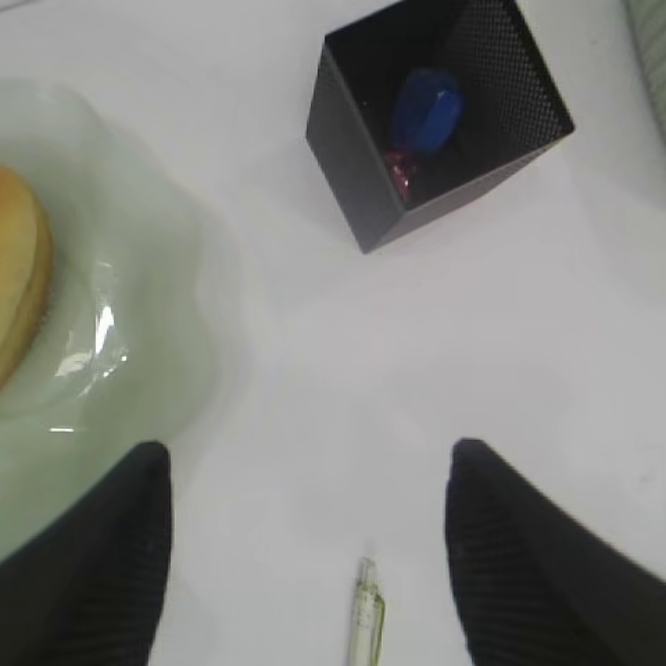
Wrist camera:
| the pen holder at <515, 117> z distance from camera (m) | 0.280 |
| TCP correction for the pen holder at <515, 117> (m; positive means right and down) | [0.086, -0.046] |
